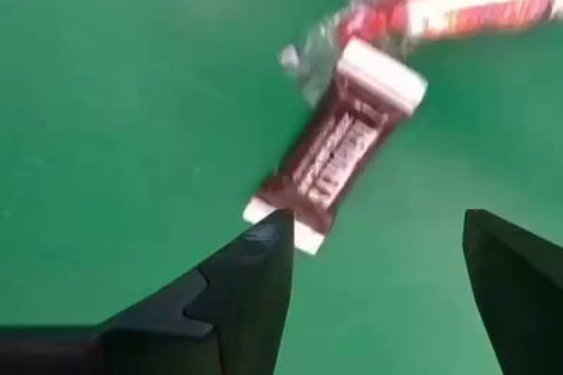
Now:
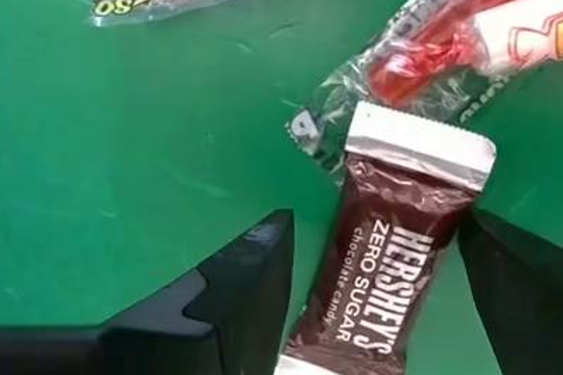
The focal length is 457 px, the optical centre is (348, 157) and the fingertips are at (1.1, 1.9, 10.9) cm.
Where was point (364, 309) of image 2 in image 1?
[321, 171]
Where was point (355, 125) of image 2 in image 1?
[348, 54]
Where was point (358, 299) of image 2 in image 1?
[319, 164]
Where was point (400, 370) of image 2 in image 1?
[331, 221]
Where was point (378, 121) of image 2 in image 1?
[361, 54]
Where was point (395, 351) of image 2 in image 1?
[330, 207]
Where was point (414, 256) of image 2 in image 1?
[363, 141]
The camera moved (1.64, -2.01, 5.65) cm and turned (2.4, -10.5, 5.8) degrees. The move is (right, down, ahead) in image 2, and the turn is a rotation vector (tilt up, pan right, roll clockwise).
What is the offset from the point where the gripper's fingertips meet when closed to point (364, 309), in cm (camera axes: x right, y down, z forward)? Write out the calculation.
In image 1: (321, 171)
Lens distortion: small
Without the rotation = (321, 171) rotated by (-2.4, 10.5, -5.8) degrees = (408, 189)
Disparity in y = 189 - 309 = -120 px
Pixels from centre = 189 - 157 = 32 px
Depth = (focal length × move down - pixels from centre × move ahead) / disparity = (457 × (-2.01) - 32 × 5.65) / (-120) = (-918.57 - 180.8) / (-120) = -1099.37 / (-120) = 9.2 cm
Right of the camera = (x - centre x) × depth / focal length = (364 - 348) × 9.2 / 457 = 0.3 cm
Down from the camera = (y - centre y) × depth / focal length = (309 - 157) × 9.2 / 457 = 3.1 cm
Offset = (right, down, depth) - fingertips = (0.3, 3.1, 9.2) - (1.1, 1.9, 10.9) = (-0.8, 1.2, -1.7) cm
If I closed now, would that point be between the fingertips? yes
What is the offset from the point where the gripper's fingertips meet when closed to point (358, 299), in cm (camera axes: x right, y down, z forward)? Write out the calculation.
In image 1: (319, 164)
Lens distortion: small
Without the rotation = (319, 164) rotated by (-2.4, 10.5, -5.8) degrees = (405, 182)
Disparity in y = 182 - 299 = -117 px
Pixels from centre = 182 - 157 = 25 px
Depth = (focal length × move down - pixels from centre × move ahead) / disparity = (457 × (-2.01) - 25 × 5.65) / (-117) = (-918.57 - 141.25) / (-117) = -1059.82 / (-117) = 9.1 cm
Right of the camera = (x - centre x) × depth / focal length = (358 - 348) × 9.1 / 457 = 0.2 cm
Down from the camera = (y - centre y) × depth / focal length = (299 - 157) × 9.1 / 457 = 2.8 cm
Offset = (right, down, depth) - fingertips = (0.2, 2.8, 9.1) - (1.1, 1.9, 10.9) = (-0.9, 0.9, -1.8) cm
If I closed now, would that point be between the fingertips? yes
